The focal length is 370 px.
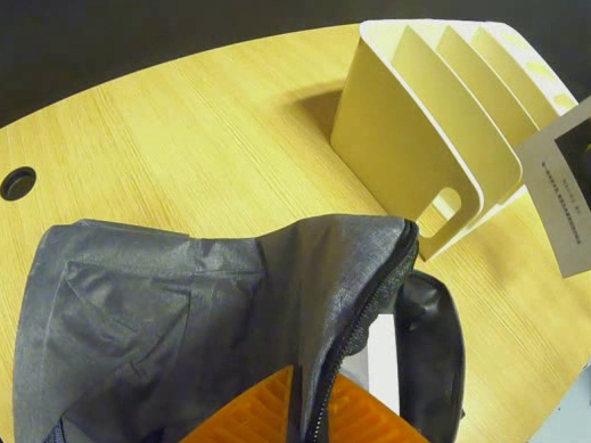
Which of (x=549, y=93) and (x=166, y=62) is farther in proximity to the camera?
(x=166, y=62)

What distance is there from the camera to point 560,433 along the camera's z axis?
3.000 feet

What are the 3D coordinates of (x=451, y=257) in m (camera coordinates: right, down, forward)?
(0.189, 0.049, 0.411)

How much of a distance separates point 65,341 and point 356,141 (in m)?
0.398

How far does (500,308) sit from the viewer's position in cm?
38.2

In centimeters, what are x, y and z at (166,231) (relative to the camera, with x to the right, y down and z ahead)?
(-13.3, 1.1, 36.1)

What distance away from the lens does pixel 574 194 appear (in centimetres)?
27.3

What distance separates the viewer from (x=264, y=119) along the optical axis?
48.7 centimetres

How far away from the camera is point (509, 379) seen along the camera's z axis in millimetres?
333

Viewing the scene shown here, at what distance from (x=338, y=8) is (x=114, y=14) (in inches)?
16.65

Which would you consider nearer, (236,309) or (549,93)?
(236,309)

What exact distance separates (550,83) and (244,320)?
0.550m

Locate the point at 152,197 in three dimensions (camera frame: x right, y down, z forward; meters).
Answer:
(-0.164, -0.032, 0.393)

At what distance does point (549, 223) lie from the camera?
30.3 cm

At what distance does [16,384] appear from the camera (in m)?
0.234

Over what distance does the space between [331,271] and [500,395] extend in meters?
0.345

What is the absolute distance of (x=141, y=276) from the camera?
1.055ft

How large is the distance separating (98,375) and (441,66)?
492 mm

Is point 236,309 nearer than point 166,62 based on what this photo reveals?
Yes

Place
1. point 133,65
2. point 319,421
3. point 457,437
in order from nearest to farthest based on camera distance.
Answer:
point 319,421 → point 457,437 → point 133,65

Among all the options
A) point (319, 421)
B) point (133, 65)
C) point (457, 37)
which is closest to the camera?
point (319, 421)

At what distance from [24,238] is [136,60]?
34.3 cm

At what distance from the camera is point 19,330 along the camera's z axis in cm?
26.5
